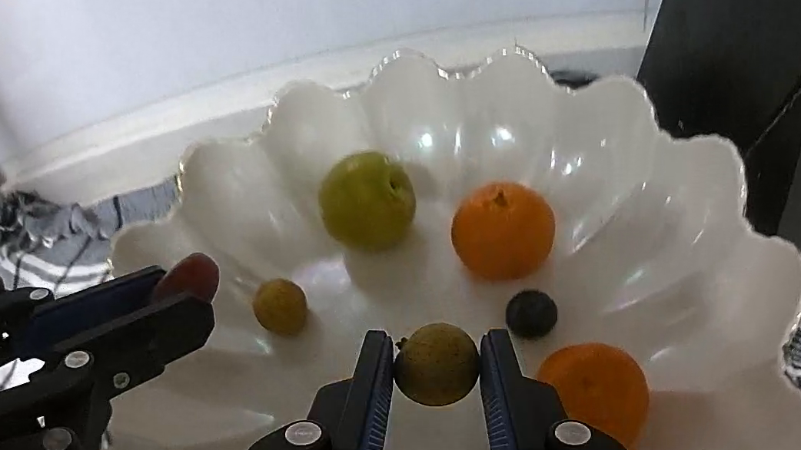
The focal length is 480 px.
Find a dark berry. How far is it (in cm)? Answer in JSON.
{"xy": [531, 314], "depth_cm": 19.4}
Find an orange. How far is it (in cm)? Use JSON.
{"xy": [502, 229], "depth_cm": 20.3}
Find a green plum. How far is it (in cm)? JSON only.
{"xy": [365, 200], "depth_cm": 22.0}
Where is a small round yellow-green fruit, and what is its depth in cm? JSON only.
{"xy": [437, 364], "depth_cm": 11.5}
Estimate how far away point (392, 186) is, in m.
0.226
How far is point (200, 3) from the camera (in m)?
0.257
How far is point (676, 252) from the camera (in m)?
0.183
